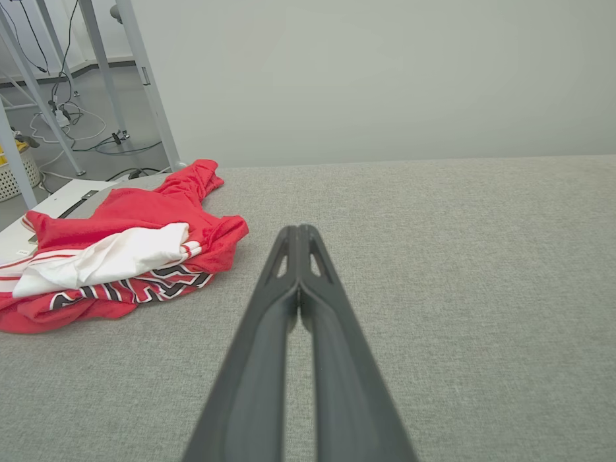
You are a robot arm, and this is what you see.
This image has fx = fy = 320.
Input: Could you tell me how long the white cloth at (141,250) is in the real world, in cm?
Output: 14.0 cm.
Input: the depth at the garment at (88,253), in cm?
Output: 25.6 cm.
